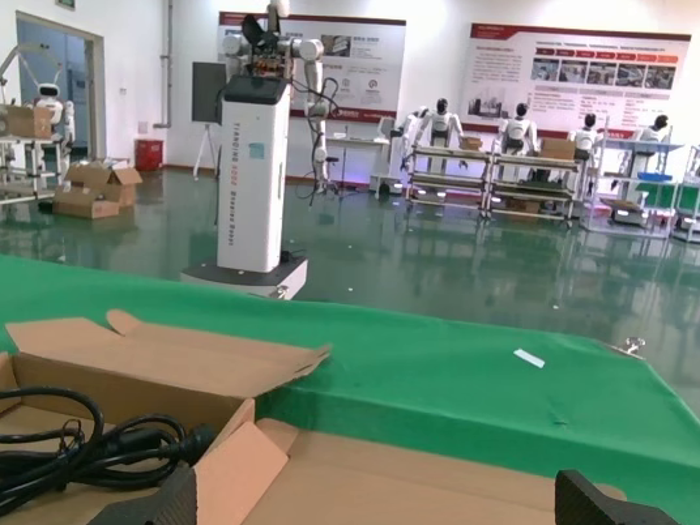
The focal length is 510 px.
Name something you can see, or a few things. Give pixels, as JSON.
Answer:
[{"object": "cord", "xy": [47, 457]}]

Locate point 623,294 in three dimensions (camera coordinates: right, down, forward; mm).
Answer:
(1950, 229, 3674)

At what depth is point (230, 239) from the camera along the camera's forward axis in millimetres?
2597

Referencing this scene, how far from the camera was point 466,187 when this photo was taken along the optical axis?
6.011 metres

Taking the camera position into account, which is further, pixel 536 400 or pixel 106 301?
pixel 106 301

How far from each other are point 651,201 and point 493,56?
2.438 m

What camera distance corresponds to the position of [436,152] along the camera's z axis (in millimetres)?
5849

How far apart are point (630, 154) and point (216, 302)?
622.8 cm

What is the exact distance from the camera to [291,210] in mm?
5386

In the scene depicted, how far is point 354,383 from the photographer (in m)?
0.568

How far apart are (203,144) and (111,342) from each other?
260.78 inches

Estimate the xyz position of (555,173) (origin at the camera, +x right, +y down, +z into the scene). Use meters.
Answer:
(2.321, -1.010, 5.836)

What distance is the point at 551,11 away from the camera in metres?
5.958

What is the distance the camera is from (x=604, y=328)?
119.79 inches

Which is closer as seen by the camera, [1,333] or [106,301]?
[1,333]

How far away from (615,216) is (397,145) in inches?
104.64

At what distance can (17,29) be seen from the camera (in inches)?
198.51

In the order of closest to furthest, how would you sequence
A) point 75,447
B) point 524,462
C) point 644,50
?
1. point 75,447
2. point 524,462
3. point 644,50
